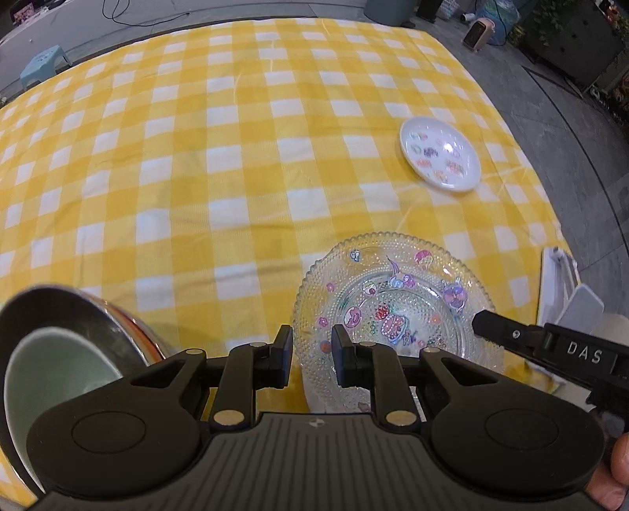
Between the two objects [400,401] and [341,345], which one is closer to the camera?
[400,401]

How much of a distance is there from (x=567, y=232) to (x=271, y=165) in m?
1.23

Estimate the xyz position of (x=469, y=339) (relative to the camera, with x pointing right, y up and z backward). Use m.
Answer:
(0.106, -0.053, -0.178)

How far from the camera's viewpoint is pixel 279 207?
22.8cm

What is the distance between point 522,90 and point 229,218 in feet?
6.20

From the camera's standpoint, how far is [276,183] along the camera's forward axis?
0.769 ft

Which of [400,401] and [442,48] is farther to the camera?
[442,48]

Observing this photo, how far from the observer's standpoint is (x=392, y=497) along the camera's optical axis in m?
0.04

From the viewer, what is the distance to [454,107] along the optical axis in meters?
0.32

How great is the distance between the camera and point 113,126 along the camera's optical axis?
9.04 inches

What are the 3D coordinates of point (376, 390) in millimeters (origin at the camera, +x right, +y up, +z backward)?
(16, -35, -73)

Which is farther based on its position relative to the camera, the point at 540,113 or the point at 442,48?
the point at 540,113

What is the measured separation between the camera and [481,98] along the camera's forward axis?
344mm

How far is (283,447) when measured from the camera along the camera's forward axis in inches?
2.00

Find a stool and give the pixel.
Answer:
(43, 65)

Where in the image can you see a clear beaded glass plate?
(397, 307)

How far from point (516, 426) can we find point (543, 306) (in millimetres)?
270

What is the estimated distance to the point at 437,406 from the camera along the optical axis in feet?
0.24

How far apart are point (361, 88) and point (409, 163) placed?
0.12m

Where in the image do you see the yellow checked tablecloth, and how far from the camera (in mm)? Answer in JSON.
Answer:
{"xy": [196, 177], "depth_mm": 225}

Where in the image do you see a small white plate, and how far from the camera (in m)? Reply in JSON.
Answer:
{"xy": [440, 158], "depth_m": 0.272}
